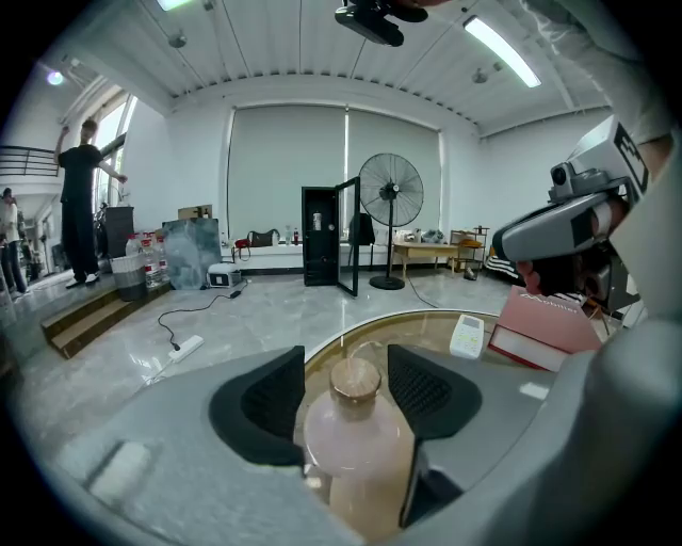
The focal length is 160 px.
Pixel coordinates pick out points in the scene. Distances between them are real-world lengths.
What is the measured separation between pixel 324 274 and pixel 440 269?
2.008 metres

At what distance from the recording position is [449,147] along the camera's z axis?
2.040 m

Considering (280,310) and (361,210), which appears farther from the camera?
(361,210)

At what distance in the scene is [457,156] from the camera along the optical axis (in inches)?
82.54

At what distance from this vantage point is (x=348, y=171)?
82.59 inches

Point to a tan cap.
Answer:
[354,379]

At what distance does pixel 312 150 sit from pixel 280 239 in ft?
4.391

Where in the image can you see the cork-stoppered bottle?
(357,428)

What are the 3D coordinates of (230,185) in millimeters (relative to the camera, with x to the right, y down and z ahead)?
(-1593, -1191, 1844)

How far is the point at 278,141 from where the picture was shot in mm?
1810

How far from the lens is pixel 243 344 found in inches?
31.05

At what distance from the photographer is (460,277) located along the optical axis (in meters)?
2.044

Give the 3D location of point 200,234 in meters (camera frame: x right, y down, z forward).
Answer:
(-1.581, -0.392, 1.417)

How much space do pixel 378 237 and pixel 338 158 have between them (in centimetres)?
130.1

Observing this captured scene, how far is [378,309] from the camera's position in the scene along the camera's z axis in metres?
1.256

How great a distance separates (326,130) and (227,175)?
154.6 centimetres

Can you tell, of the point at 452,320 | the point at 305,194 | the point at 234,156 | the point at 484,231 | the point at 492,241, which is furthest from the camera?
the point at 484,231

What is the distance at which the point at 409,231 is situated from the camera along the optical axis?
248.2 centimetres

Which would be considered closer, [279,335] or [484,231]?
[279,335]
